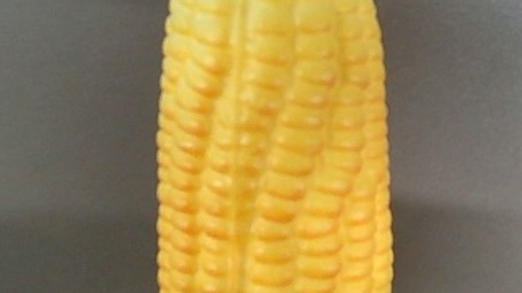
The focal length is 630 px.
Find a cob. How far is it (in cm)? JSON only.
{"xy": [276, 221], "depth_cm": 10.9}
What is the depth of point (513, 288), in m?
0.180
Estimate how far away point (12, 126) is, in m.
0.175
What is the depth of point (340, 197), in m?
0.110
